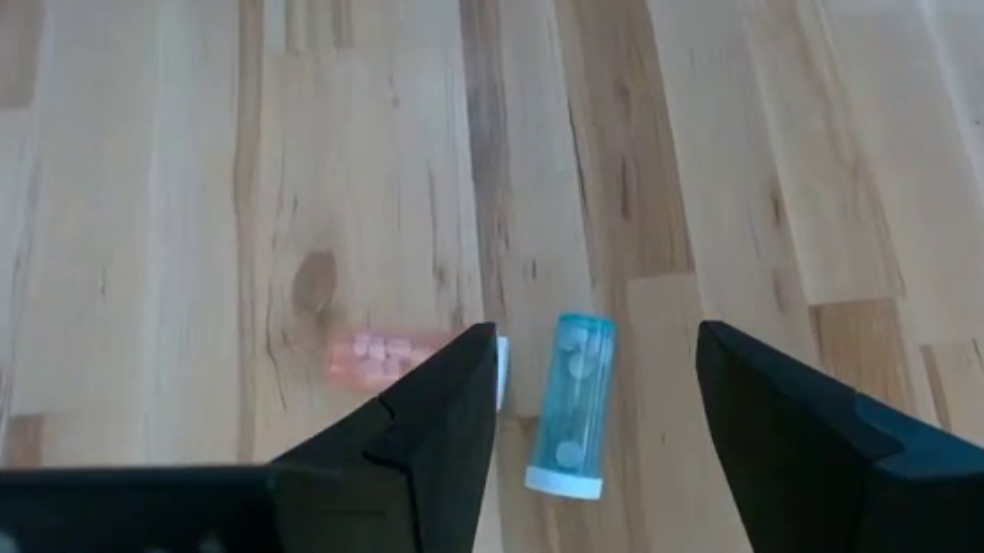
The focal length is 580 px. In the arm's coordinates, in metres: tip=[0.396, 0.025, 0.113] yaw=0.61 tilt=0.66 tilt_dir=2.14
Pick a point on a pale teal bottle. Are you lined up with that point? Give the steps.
Pale teal bottle: at (566, 464)
Going straight down, the gripper lands at: (573, 380)
Offset right in the image: about -0.003 m
Offset up in the image: about -0.029 m
Image right, in the arm's axes = (cos(yaw), sin(yaw)) = (cos(0.61), sin(0.61)) = (0.820, 0.573)
Image up, in the arm's axes = (-sin(yaw), cos(yaw)) = (-0.573, 0.820)
Move = offset right * image right + offset up * image up = -0.003 * (0.820, 0.573) + (-0.029) * (-0.573, 0.820) = (0.014, -0.025) m
Goal = tip + move = (0.396, 0.025) + (0.014, -0.025) = (0.410, 0.000) m
Distance to move = sqrt(0.014^2 + (-0.025)^2) = 0.029 m
Lined up (within 0.02 m)? 0.029 >= 0.02, so no
